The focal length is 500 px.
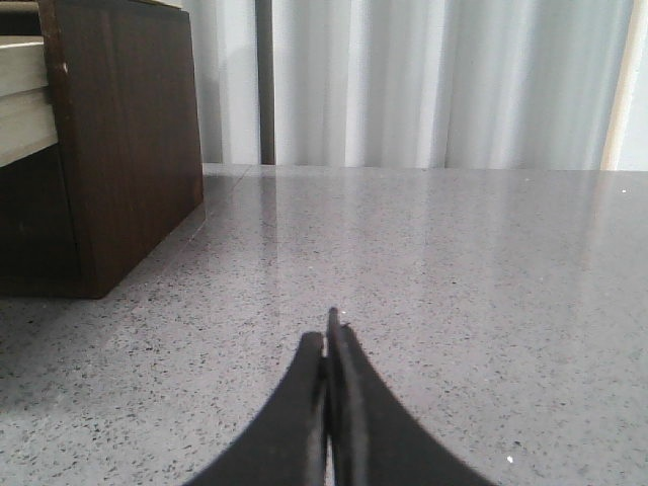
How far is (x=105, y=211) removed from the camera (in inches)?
14.34

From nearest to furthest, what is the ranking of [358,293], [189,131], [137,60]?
[358,293], [137,60], [189,131]

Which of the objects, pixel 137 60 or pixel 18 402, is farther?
pixel 137 60

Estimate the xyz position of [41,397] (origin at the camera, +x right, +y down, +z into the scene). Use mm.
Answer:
(-147, 87, 265)

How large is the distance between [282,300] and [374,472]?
30.8 centimetres

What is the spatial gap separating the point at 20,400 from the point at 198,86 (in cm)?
58.2

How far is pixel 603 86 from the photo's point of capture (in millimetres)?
734

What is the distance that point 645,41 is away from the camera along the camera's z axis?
695 millimetres

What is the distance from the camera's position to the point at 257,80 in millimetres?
748

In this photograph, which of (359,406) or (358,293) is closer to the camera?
(359,406)

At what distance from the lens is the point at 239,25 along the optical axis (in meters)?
0.717

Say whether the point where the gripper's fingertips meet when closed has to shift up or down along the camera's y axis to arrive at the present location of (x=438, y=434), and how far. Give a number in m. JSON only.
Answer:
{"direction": "down", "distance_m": 0.067}

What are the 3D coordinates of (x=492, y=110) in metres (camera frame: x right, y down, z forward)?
(0.261, -0.183, 0.762)

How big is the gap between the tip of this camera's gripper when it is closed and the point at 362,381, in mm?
30

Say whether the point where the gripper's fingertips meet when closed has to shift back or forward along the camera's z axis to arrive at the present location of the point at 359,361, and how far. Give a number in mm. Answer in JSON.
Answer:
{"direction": "back", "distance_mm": 21}

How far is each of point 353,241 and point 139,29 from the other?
0.854 ft

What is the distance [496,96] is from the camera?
2.469 ft

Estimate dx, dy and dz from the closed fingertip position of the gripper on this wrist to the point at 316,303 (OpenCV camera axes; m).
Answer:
(-0.006, 0.021, 0.247)

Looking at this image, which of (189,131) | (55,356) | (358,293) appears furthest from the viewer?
(189,131)

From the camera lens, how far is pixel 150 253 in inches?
17.47

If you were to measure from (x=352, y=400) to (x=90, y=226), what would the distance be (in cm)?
31.2

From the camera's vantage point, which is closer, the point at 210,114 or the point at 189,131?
the point at 189,131

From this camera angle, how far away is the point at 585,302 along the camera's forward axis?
1.220 feet

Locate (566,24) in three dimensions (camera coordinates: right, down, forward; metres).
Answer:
(0.344, -0.289, 0.705)

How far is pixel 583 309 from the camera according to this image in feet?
1.187

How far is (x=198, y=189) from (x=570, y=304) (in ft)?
1.306

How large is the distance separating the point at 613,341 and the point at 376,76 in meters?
0.523
